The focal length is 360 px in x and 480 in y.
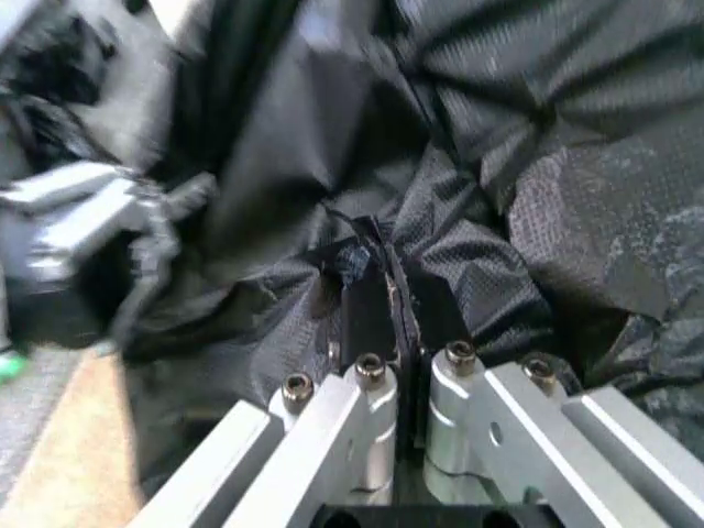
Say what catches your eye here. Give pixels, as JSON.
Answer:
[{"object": "film ridge", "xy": [381, 259]}]

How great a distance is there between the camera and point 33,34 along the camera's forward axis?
0.718 m

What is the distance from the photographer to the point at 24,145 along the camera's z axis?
621 mm

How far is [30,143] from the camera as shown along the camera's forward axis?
24.60 inches
